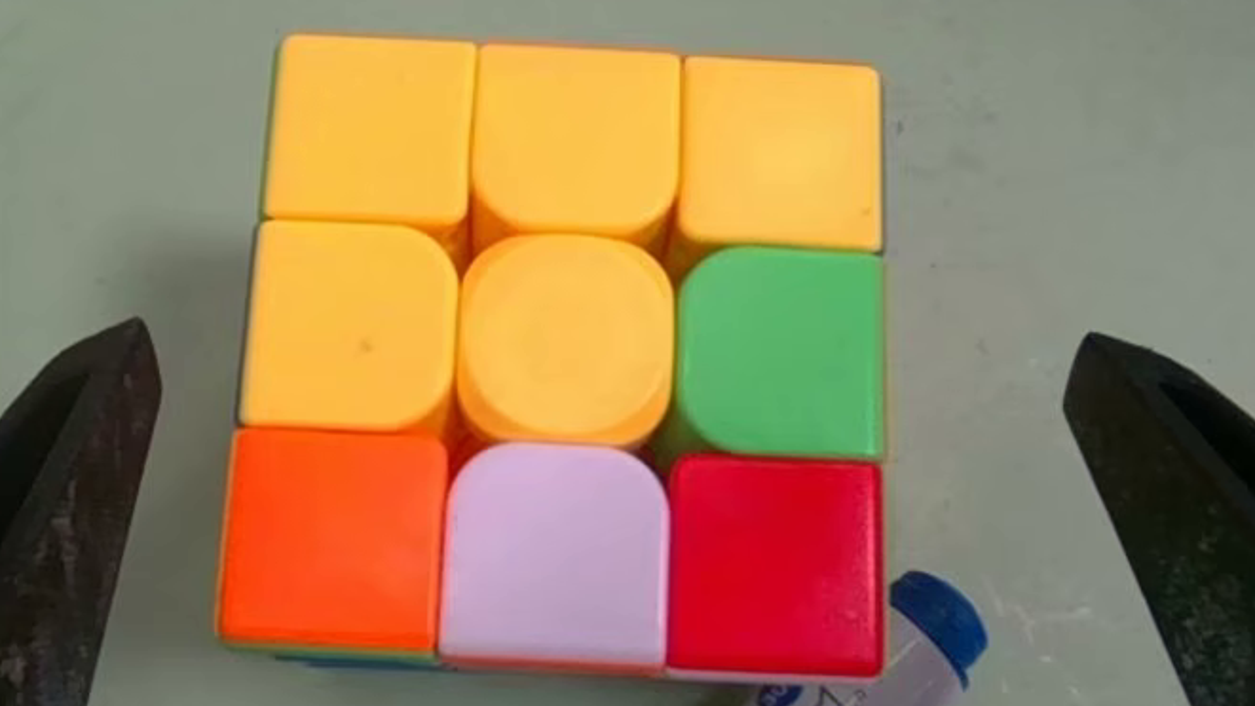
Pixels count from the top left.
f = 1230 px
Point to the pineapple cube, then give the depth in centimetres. This image doesn't seem to have a pineapple cube in it.
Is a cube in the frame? yes
